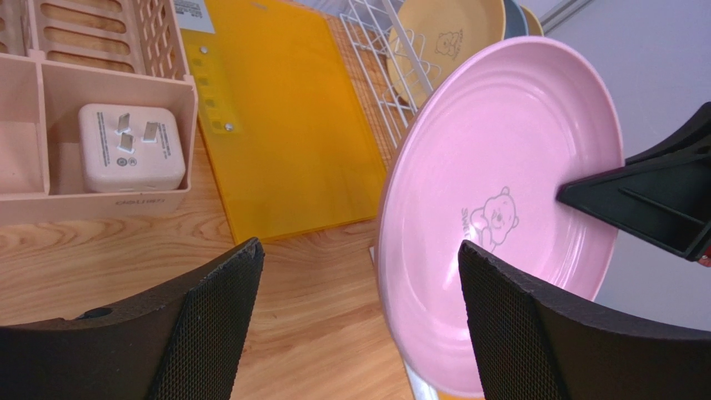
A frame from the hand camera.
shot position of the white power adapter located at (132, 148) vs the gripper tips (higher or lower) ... higher
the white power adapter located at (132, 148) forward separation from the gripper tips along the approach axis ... 95 mm
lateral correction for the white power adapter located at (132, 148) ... left
